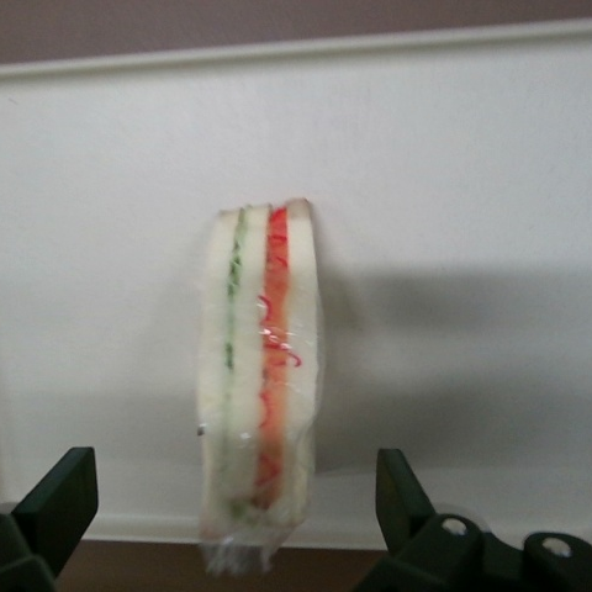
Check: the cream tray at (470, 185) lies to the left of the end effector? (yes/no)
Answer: no
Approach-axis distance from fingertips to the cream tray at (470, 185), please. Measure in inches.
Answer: 3.2 inches
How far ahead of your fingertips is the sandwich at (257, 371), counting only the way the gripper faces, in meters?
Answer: 0.029 meters
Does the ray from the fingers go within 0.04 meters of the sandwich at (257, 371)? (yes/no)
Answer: yes
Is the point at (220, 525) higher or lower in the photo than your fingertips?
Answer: lower
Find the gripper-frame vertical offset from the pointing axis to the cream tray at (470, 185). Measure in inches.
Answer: up by 3.8 inches
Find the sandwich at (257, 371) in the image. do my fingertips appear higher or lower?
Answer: lower
